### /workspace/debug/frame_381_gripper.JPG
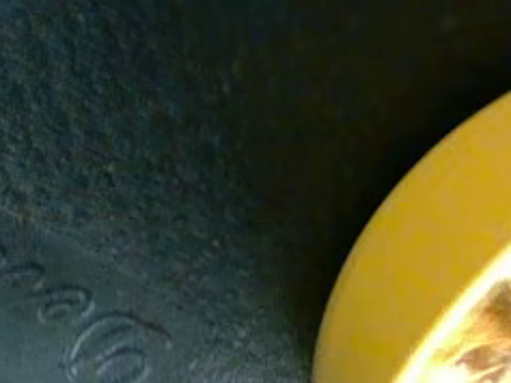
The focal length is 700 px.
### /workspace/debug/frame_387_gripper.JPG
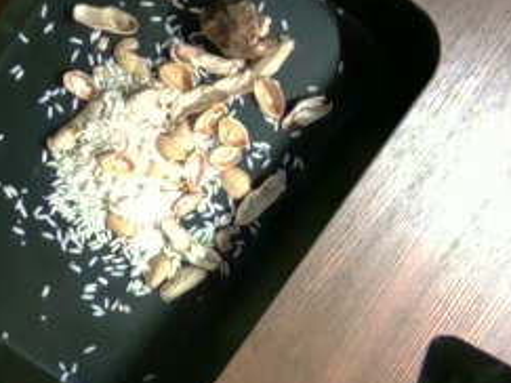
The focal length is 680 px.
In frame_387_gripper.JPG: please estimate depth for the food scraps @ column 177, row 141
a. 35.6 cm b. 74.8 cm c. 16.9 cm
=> a.
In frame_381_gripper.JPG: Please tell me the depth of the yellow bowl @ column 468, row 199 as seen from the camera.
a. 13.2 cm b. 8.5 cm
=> b.
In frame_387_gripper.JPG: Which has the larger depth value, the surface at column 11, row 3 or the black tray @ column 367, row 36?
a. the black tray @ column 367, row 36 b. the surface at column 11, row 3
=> a.
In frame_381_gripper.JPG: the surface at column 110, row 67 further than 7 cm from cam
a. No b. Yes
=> b.
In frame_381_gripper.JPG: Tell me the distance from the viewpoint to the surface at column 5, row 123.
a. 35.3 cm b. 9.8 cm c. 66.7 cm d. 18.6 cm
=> b.
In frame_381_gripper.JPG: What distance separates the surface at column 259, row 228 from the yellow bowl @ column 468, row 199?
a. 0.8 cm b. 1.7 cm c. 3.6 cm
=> c.
